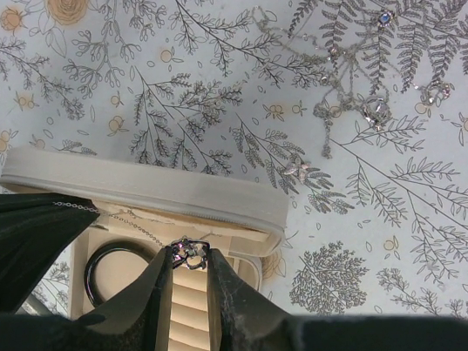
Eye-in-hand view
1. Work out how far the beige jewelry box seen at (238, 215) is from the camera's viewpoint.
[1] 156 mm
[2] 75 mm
[1]
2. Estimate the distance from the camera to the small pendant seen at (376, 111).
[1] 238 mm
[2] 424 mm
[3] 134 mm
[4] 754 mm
[1]
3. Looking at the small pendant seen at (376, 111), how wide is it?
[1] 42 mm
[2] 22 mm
[2]
